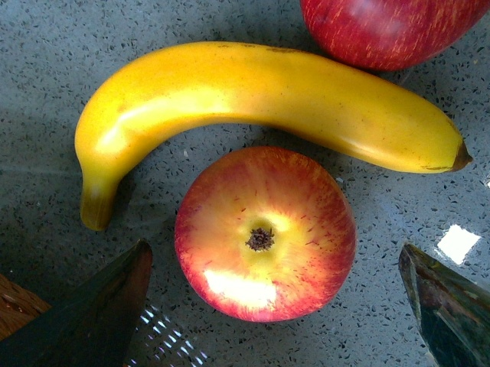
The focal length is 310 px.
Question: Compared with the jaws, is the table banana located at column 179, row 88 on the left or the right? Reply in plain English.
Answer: Relative to my fingers, the table banana located at column 179, row 88 is on my left.

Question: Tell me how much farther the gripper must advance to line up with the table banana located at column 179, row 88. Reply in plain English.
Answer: Looking down the gripper's axis, the fingertips are behind the table banana located at column 179, row 88 by 6cm.

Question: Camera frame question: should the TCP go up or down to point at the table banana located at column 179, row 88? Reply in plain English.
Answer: In my own camera frame, to point at the table banana located at column 179, row 88 I have to go up.

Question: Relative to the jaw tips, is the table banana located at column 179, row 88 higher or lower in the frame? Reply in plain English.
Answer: The table banana located at column 179, row 88 is higher in the frame.

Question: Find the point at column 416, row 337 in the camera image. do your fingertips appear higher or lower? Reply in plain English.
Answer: The fingertips are higher in the camera image.

